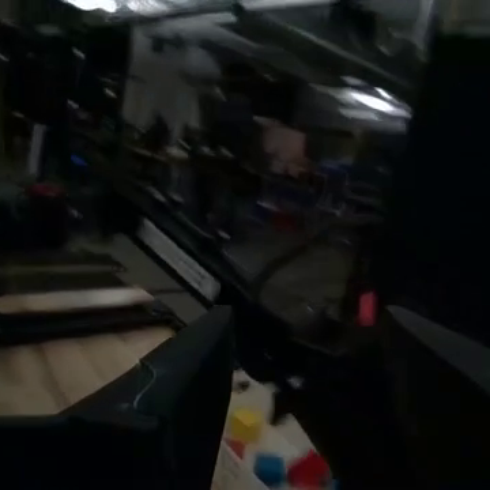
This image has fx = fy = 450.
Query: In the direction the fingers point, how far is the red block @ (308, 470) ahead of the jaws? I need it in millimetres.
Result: 273 mm
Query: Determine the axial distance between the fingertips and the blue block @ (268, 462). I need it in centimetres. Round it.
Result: 27 cm
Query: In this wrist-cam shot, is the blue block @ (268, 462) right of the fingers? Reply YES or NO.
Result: NO
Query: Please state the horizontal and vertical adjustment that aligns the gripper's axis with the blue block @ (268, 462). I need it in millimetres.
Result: 10 mm to the left / 334 mm down
